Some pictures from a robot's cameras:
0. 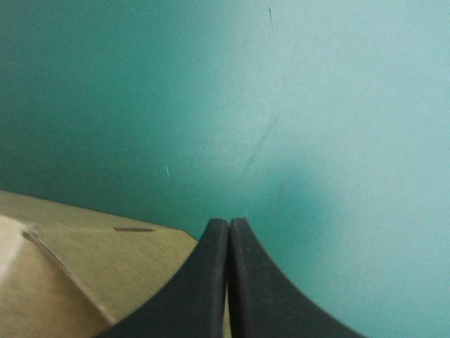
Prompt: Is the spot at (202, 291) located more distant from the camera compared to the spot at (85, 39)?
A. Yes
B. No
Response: B

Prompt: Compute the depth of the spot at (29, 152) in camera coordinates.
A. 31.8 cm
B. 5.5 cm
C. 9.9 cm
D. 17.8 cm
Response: A

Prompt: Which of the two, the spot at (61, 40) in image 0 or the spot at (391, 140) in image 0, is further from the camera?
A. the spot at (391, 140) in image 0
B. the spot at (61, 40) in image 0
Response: B

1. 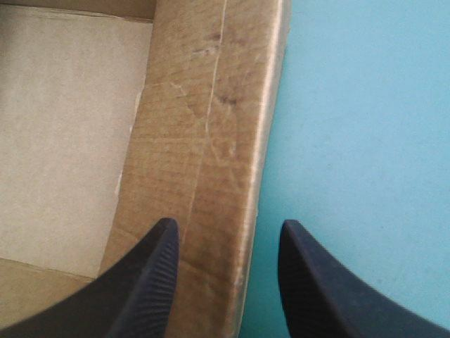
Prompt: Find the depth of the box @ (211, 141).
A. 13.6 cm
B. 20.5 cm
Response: A

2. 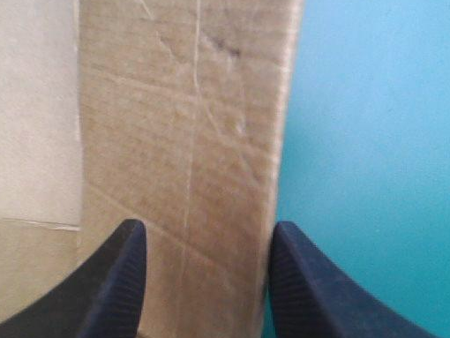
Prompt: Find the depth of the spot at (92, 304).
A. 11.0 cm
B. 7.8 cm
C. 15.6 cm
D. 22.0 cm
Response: B

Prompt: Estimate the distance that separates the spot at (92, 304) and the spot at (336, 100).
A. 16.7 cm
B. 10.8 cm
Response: A

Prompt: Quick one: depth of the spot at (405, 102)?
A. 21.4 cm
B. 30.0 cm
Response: A

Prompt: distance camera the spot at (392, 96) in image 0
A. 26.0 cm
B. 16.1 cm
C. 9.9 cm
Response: A

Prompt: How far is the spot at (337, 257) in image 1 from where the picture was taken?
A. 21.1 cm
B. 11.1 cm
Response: A

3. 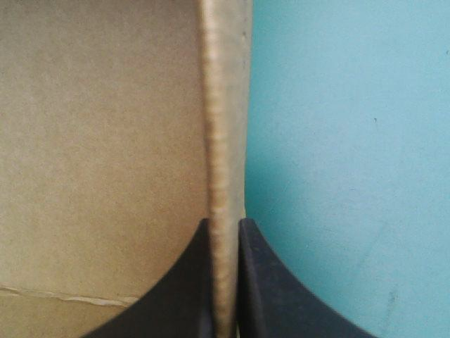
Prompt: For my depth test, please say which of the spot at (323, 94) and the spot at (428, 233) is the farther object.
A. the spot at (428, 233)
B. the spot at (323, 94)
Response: B

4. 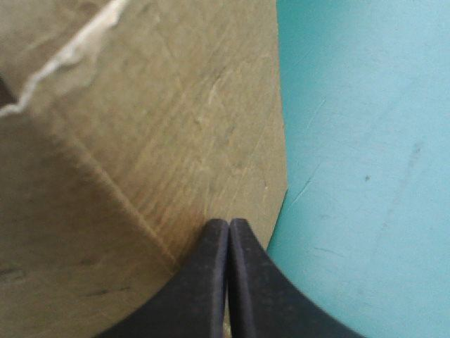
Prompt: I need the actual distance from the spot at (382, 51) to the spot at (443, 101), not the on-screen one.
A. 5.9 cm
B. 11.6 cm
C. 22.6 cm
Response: A

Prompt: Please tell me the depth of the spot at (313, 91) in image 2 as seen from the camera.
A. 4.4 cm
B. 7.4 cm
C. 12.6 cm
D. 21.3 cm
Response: D

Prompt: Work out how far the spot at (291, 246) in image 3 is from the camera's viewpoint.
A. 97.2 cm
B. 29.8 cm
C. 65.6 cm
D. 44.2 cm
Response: B

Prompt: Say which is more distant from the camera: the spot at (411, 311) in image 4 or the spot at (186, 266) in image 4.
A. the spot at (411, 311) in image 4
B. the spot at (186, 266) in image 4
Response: A

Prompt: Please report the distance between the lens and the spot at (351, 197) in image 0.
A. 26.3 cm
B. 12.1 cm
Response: A

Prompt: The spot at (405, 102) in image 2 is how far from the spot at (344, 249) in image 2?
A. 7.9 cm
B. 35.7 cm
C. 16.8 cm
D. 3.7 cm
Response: A

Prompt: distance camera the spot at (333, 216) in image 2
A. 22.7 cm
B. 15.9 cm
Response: A

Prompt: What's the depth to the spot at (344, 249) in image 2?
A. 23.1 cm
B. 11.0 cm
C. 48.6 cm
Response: A

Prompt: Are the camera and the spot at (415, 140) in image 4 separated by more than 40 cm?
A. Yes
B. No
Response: B

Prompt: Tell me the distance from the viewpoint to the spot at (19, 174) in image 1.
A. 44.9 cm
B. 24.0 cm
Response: B

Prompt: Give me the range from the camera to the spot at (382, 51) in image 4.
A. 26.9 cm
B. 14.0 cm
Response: A

